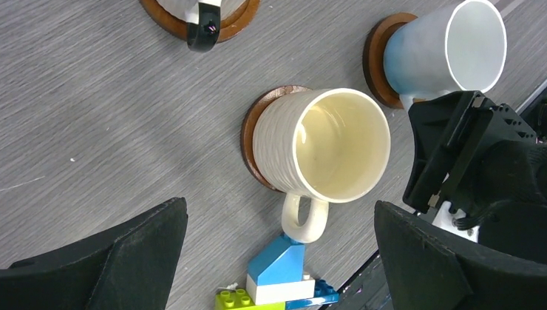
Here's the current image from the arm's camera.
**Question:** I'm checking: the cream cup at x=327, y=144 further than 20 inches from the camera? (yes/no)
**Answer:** no

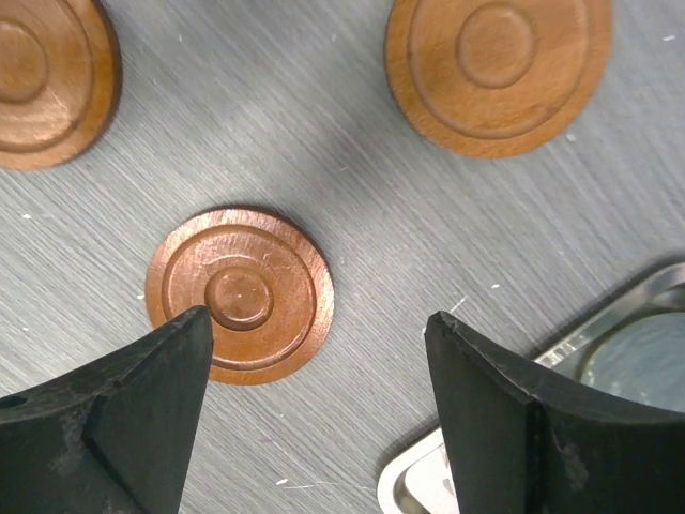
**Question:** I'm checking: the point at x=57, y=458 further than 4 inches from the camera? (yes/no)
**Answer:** no

